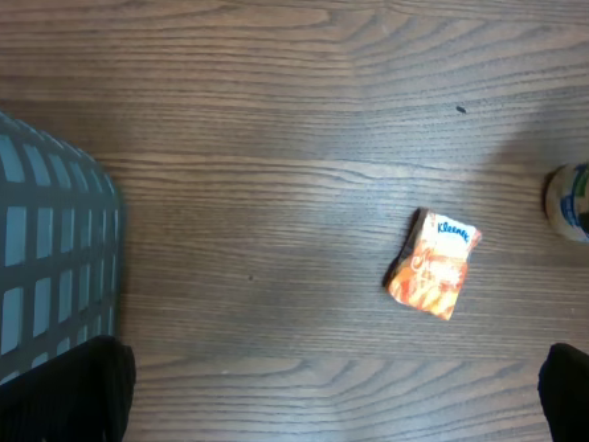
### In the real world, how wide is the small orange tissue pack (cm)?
5.0cm.

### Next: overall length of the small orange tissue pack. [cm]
7.2cm.

